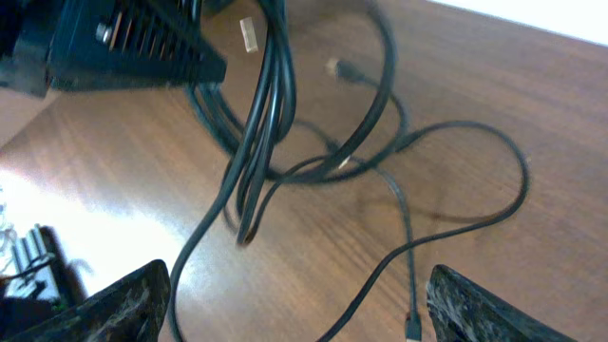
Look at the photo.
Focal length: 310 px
Which is the more faraway one, the spot at [232, 66] or the desk at [532, 105]?
Answer: The spot at [232, 66]
Looking at this photo, what's the depth of the small pale tag at [249, 32]? Answer in cm.
Answer: 64.3 cm
Give me the depth of the spot at [340, 88]. Answer in cm.
Answer: 49.5 cm
What depth would a depth sensor at the camera report for the spot at [514, 232]? Answer in cm.
Answer: 32.7 cm
Judging by depth only, is the spot at [28, 119] nearer to the viewer than the spot at [474, 324]?
Answer: No
Next: the spot at [389, 64] or the spot at [514, 198], which is closer to the camera?
Answer: The spot at [514, 198]
